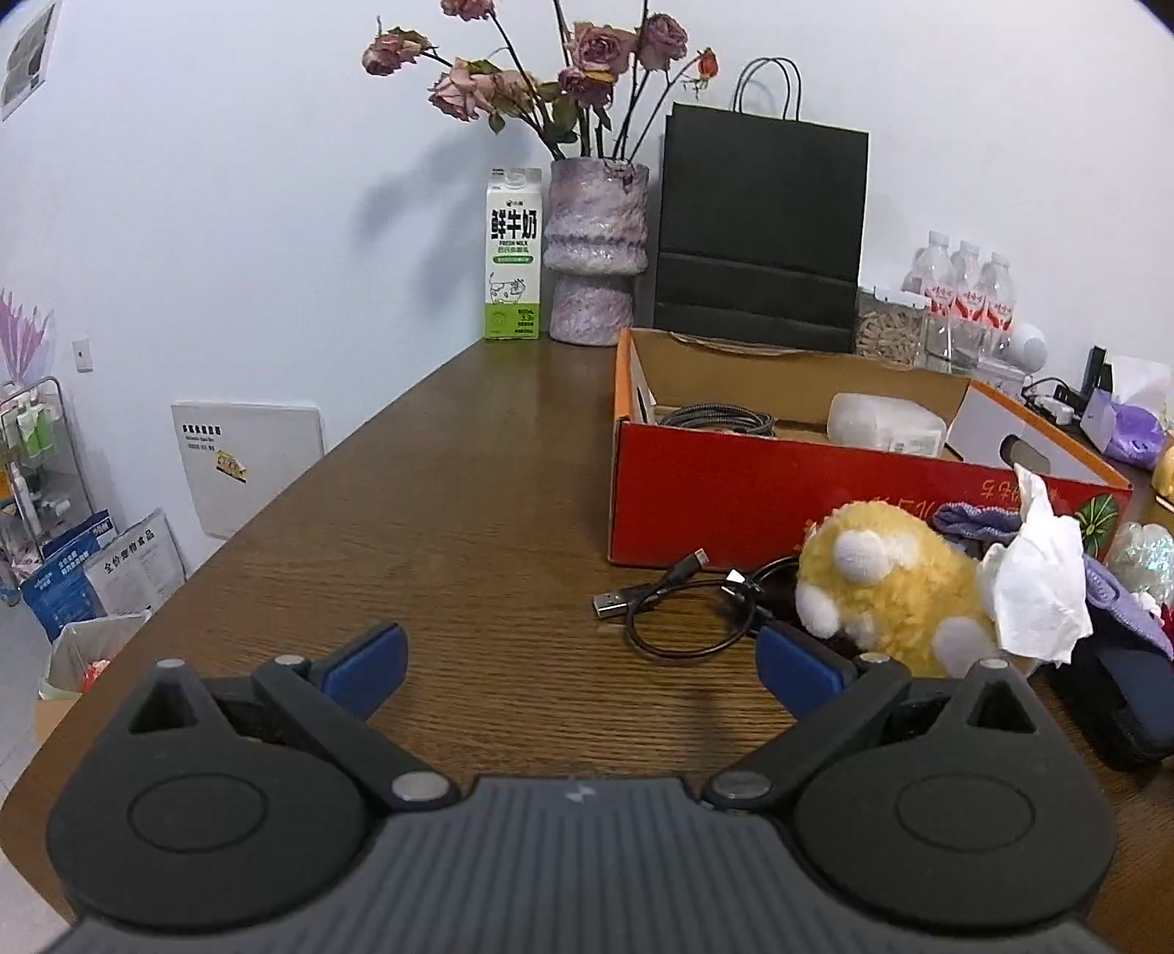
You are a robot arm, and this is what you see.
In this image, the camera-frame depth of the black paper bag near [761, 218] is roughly 23.1 inches.
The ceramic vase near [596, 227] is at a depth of 23.9 inches.
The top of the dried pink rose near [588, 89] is 12.9 inches above the table.
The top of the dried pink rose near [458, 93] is 13.4 inches above the table.
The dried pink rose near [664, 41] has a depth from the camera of 17.3 inches.
